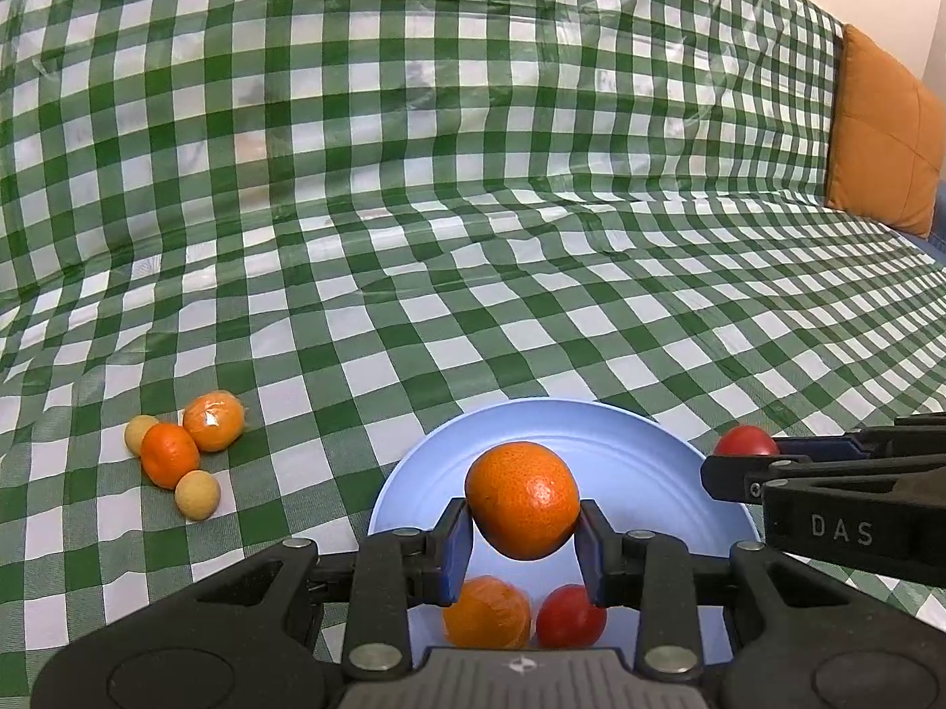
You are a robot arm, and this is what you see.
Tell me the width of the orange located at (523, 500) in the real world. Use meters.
approx. 0.031 meters

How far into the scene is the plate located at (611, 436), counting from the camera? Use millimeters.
approx. 302 millimeters

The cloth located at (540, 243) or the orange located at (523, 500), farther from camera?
the cloth

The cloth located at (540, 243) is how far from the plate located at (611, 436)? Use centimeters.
approx. 25.0 centimeters

